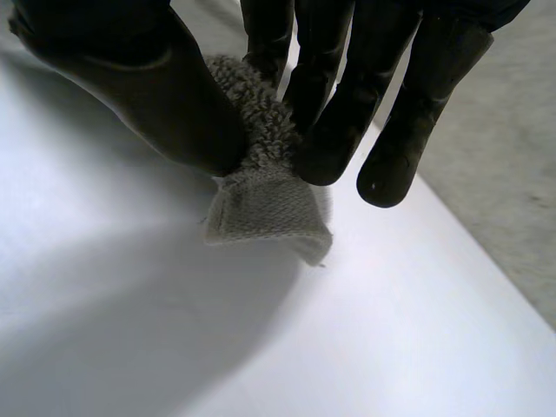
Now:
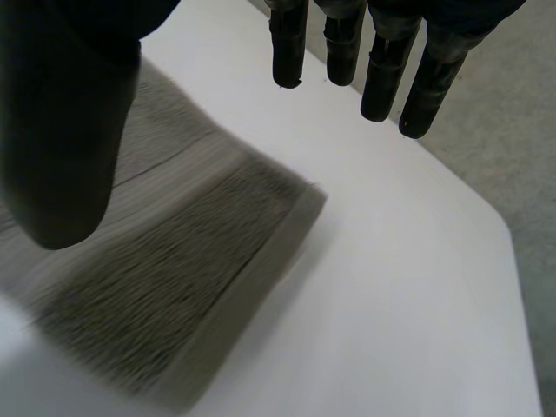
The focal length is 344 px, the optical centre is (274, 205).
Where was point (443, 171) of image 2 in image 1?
[515, 293]
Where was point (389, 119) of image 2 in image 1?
[464, 229]
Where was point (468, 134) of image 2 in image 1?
[546, 262]
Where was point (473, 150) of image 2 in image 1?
[550, 280]
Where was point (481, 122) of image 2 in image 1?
out of view
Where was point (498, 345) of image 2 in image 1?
out of view
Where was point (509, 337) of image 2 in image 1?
out of view
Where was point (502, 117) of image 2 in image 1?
out of view
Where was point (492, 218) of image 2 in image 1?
out of view
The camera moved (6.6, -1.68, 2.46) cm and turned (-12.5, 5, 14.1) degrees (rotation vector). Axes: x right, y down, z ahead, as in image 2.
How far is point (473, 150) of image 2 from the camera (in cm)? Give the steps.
Match in image 1: (550, 280)
Lens distortion: small
Corrected for the turn = (550, 280) rotated by (12.5, -5, -14.1) degrees = (504, 141)
Disparity in x = 504 - 473 = 31 px
Pixels from centre = 504 - 274 = 230 px
Depth = (focal length * move right - pixels from centre * move ahead) / disparity = (344 * 6.6 - 230 * 2.46) / 31 = (2270.4 - 565.8) / 31 = 1704.6 / 31 = 55.0 cm
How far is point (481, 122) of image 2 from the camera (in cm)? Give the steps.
Match in image 1: out of view, so can't triangulate
Depth by eye: about 52.0 cm
